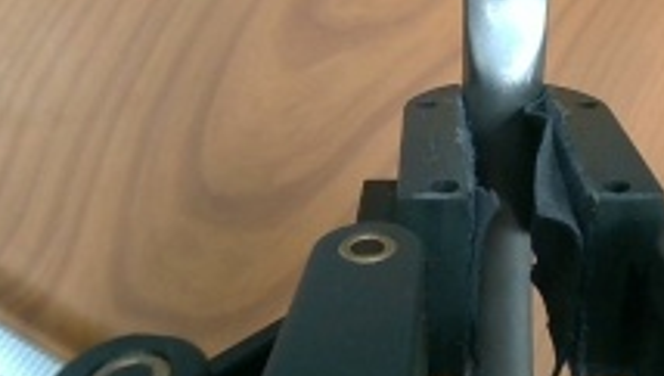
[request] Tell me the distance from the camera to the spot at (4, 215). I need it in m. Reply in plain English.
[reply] 0.172 meters, roughly.
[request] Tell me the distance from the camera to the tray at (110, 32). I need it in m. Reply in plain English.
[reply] 0.182 meters, roughly.
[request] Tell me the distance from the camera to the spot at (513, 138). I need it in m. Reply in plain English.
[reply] 0.098 meters, roughly.
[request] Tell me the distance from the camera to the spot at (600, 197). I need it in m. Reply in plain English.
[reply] 0.071 meters, roughly.
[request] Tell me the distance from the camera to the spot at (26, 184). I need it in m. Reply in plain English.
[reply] 0.174 meters, roughly.
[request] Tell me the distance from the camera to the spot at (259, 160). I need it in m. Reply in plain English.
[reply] 0.181 meters, roughly.
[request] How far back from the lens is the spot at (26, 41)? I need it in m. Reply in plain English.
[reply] 0.180 meters, roughly.
